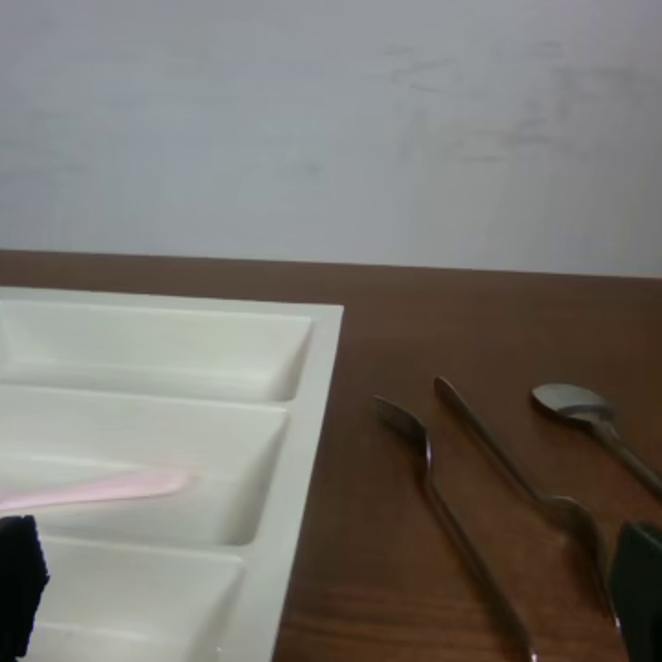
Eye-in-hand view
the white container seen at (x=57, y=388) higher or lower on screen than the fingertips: Higher
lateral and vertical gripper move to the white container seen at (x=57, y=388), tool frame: Left: 154 mm, down: 104 mm
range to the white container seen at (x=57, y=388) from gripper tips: 294 mm
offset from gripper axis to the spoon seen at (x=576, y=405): Right: 171 mm, down: 143 mm
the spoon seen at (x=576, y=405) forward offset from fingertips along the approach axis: 274 mm
